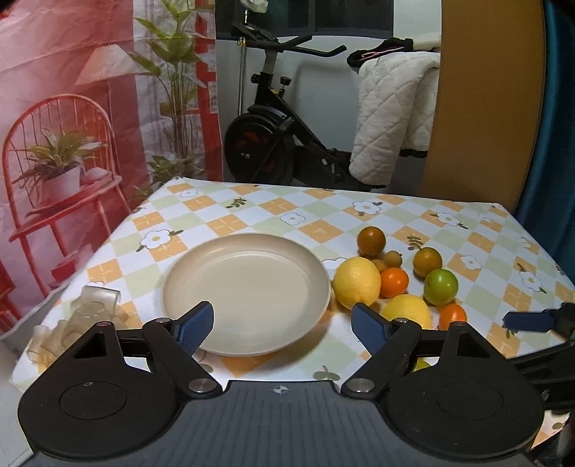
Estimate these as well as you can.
* **the spot at 378,98 z distance from camera:** 76.0 cm
* **the spot at 386,263-the spot at 291,356 closer to camera:** The spot at 291,356
* **farther object (the spot at 288,285 | the spot at 460,167):** The spot at 460,167
